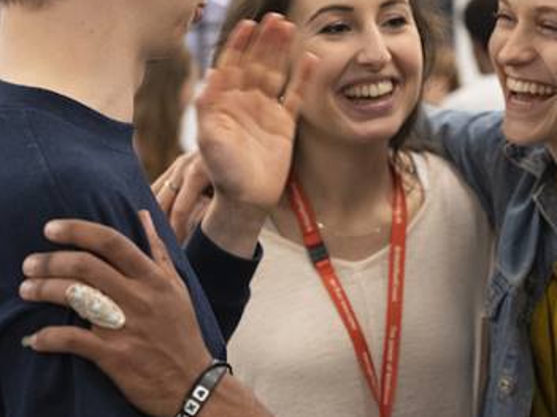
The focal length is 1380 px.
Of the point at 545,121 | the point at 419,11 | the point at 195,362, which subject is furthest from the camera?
the point at 419,11

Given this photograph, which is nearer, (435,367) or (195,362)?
(195,362)

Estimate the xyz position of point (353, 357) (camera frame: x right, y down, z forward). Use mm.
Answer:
(115, 229, 2125)

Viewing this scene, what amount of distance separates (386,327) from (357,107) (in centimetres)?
36

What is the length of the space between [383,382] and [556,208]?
14.9 inches

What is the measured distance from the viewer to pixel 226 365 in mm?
1411

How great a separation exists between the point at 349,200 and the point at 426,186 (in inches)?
5.1

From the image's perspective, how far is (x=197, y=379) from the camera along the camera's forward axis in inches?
53.0

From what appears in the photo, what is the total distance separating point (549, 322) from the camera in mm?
2014

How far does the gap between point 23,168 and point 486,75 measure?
405cm

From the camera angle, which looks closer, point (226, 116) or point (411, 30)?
point (226, 116)

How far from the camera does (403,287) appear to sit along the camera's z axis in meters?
2.17

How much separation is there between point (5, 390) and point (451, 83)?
516cm

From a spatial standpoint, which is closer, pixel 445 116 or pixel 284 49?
pixel 284 49

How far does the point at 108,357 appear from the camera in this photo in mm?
1270

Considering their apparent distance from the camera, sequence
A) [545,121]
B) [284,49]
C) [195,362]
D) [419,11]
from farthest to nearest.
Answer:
1. [419,11]
2. [545,121]
3. [284,49]
4. [195,362]

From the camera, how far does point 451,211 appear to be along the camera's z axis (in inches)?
88.6

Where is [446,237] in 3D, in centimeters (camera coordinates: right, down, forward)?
(27, 5, 222)

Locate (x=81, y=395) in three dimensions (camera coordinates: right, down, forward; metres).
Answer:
(-0.17, 0.17, 1.27)

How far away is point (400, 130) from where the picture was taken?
2.31 meters

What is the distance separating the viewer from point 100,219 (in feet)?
4.28

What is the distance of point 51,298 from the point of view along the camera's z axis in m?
1.25

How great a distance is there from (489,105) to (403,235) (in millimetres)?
1964
